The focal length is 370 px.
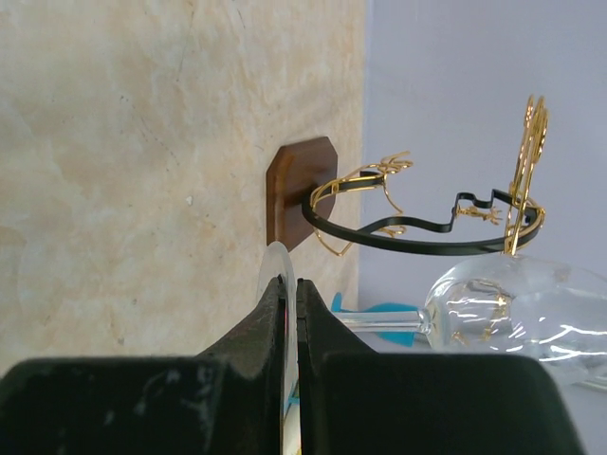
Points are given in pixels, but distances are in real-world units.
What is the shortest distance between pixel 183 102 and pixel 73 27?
0.09 meters

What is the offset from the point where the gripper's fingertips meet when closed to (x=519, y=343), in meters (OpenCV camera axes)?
(0.101, 0.031, 0.016)

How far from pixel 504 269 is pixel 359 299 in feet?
2.85

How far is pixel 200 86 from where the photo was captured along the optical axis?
29.5 centimetres

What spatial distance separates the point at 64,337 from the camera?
0.22 m

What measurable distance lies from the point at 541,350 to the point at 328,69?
1.584 feet

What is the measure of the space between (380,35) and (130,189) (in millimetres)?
623

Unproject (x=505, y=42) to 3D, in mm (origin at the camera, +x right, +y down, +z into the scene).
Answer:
(345, -321, 625)

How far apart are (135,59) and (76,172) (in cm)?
8.2

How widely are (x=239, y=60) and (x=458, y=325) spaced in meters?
0.29

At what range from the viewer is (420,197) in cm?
82.2

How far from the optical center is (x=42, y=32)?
18.3cm

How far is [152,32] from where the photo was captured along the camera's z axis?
0.799 feet

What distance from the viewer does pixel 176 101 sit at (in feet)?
0.90

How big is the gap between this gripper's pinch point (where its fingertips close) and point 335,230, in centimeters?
23.7

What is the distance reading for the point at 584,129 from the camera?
63.4cm

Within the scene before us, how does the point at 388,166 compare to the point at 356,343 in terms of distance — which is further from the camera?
the point at 388,166

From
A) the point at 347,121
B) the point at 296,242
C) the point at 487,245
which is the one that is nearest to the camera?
the point at 487,245

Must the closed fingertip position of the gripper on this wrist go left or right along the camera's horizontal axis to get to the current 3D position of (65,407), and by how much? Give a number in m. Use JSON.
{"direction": "left", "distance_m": 0.016}

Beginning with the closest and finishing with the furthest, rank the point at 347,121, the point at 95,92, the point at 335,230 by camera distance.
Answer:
the point at 95,92
the point at 335,230
the point at 347,121

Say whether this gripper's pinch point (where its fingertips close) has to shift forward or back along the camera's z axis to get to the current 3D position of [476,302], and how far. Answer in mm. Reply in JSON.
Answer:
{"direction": "forward", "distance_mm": 25}

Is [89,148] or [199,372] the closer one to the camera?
[199,372]

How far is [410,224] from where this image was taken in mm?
407

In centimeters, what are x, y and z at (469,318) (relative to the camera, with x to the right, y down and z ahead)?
(7.7, 4.1, 17.3)

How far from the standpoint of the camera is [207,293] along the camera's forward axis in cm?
35.0

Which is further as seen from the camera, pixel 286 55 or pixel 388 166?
pixel 388 166

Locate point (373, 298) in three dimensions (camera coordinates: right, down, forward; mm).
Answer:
(190, 184, 1014)
